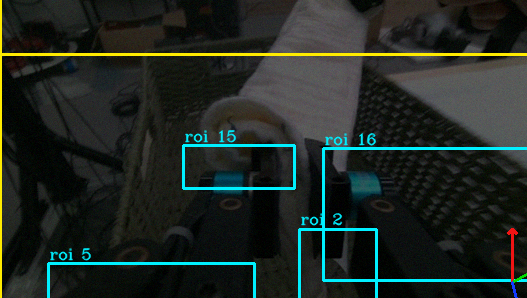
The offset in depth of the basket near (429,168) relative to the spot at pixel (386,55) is -207.7 centimeters.
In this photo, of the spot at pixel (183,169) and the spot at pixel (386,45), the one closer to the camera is the spot at pixel (183,169).
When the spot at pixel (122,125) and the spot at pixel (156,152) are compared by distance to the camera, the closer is the spot at pixel (156,152).
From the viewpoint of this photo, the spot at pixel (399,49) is 234.3 centimeters away.
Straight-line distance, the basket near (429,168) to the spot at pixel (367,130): 9.4 centimeters.
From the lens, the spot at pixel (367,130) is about 32.5 centimeters away.
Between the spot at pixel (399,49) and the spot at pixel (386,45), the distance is 15.0 centimeters.
